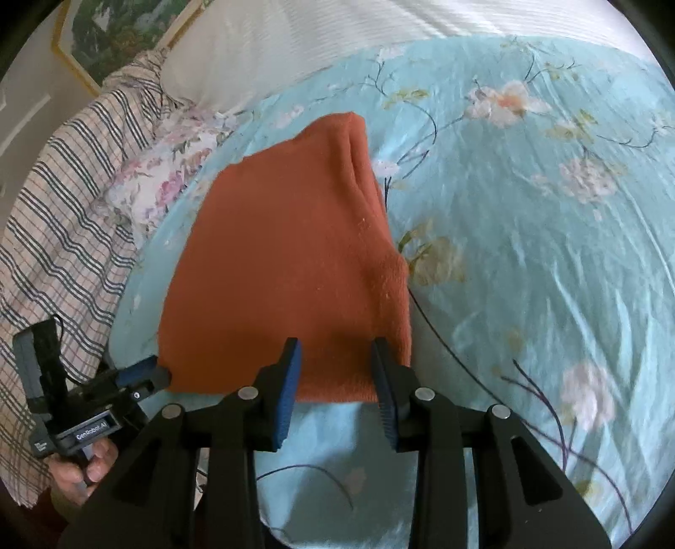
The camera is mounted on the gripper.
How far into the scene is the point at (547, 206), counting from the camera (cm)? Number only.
11.7
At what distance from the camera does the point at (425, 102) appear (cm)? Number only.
26.0
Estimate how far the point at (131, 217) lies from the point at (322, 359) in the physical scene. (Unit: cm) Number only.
67.7
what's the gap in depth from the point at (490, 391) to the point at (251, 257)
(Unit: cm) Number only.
10.0
